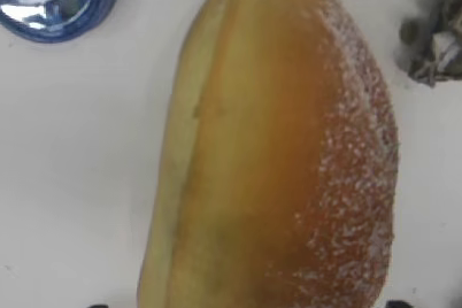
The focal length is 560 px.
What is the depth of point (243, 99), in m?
0.117
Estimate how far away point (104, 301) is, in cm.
20.1
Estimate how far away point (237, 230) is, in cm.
12.4
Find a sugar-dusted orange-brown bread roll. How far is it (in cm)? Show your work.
Position in the image: (267, 260)
Opposite edges: (161, 164), (392, 203)
Size in pixels = √((392 - 161)² + (203 - 164)²) = 234 px
Physical size ≈ 5.4 cm
Distance from the camera = focal length × physical size / size in pixels = 560 × 5.4 / 234 = 12.9 cm
